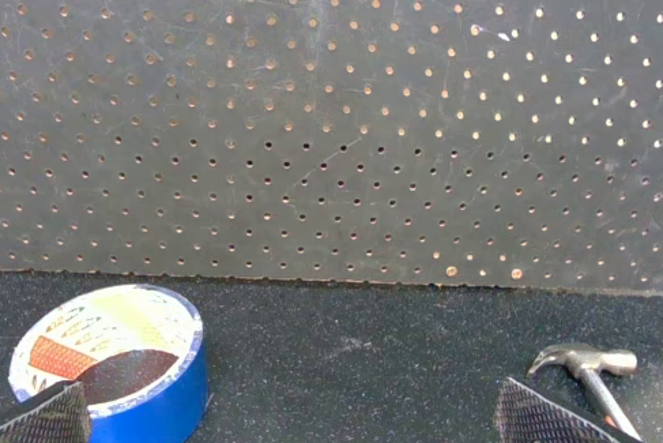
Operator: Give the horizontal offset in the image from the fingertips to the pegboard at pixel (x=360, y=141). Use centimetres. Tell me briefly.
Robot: For the pegboard at pixel (x=360, y=141): 4.1 cm to the right.
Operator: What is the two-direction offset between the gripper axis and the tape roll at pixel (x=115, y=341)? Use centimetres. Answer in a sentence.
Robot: In the gripper's frame, pointing the fingers straight at the tape roll at pixel (x=115, y=341) calls for a shift of 11.0 cm to the left and 10.3 cm down.
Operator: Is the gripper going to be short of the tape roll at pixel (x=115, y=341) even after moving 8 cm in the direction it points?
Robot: Yes.
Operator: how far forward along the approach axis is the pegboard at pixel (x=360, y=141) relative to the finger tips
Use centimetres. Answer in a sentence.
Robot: The pegboard at pixel (x=360, y=141) is 22.8 cm ahead.
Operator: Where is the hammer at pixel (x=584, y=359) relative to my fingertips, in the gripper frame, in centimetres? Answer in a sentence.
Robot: The fingertips will meet the hammer at pixel (x=584, y=359) after a gripper-frame move of 17.6 cm to the right, 11.4 cm down and 13.7 cm forward.
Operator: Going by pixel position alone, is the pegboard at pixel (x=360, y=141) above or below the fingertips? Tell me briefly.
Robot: In the 2D image, the pegboard at pixel (x=360, y=141) is above the fingertips.
